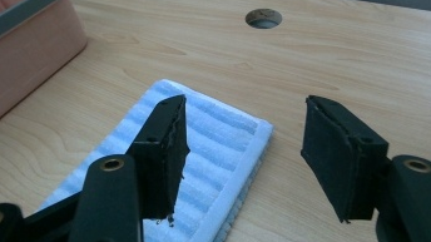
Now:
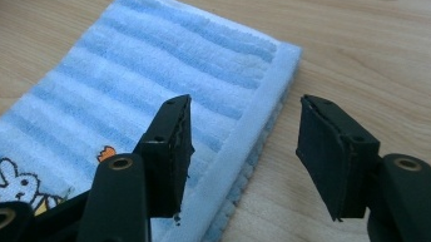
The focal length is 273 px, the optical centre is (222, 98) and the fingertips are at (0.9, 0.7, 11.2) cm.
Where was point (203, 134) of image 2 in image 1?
[211, 180]
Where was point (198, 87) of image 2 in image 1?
[208, 149]
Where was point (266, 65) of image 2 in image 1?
[250, 136]
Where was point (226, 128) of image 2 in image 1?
[225, 176]
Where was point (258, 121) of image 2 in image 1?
[245, 172]
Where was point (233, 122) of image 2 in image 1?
[230, 172]
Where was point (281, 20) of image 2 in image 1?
[262, 102]
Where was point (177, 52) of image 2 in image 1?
[194, 125]
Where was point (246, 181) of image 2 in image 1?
[237, 210]
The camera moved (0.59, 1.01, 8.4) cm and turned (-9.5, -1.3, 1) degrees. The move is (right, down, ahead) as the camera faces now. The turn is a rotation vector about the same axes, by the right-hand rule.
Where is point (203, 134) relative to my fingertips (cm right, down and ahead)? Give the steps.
In image 1: (211, 180)
Lens distortion: small
With the camera's turn undone = (211, 180) rotated by (9.5, 1.3, -1) degrees = (218, 133)
Shift in x = 218 - 203 = 15 px
Pixels from centre = 218 - 222 = -4 px
Depth = (focal length × move right - pixels from centre × move ahead) / shift = (273 × 0.59 - (-4) × 8.4) / 15 = (161.07 - (-33.6)) / 15 = 194.67 / 15 = 13.0 cm
Right of the camera = (x - centre x) × depth / focal length = (203 - 222) × 13.0 / 273 = -0.9 cm
Down from the camera = (y - centre y) × depth / focal length = (134 - 98) × 13.0 / 273 = 1.7 cm
Offset = (right, down, depth) - fingertips = (-0.9, 1.7, 13.0) - (0.9, 0.7, 11.2) = (-1.8, 1.0, 1.8) cm
Would closing now pinch that exact spot? maybe
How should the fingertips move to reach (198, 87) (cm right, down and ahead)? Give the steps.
In image 1: (208, 149)
Lens distortion: small
With the camera's turn undone = (208, 149) rotated by (9.5, 1.3, -1) degrees = (215, 103)
Shift in x = 215 - 198 = 17 px
Pixels from centre = 215 - 222 = -7 px
Depth = (focal length × move right - pixels from centre × move ahead) / shift = (273 × 0.59 - (-7) × 8.4) / 17 = (161.07 - (-58.8)) / 17 = 219.87 / 17 = 12.9 cm
Right of the camera = (x - centre x) × depth / focal length = (198 - 222) × 12.9 / 273 = -1.1 cm
Down from the camera = (y - centre y) × depth / focal length = (87 - 98) × 12.9 / 273 = -0.5 cm
Offset = (right, down, depth) - fingertips = (-1.1, -0.5, 12.9) - (0.9, 0.7, 11.2) = (-2.0, -1.2, 1.7) cm
Would closing now pinch that exact spot? no
